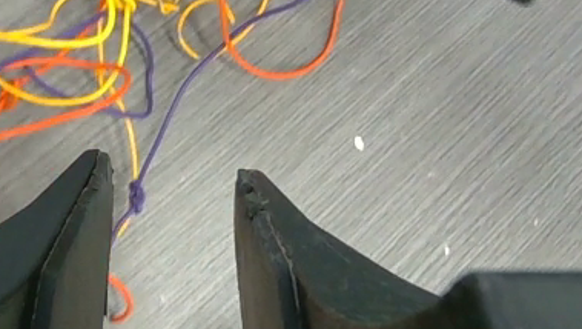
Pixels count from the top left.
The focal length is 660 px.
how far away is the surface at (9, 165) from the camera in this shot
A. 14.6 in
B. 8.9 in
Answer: B
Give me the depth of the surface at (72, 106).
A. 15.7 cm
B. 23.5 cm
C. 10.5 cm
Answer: B
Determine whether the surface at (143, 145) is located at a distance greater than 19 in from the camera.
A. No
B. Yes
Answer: A
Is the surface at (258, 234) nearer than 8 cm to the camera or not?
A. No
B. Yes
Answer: A
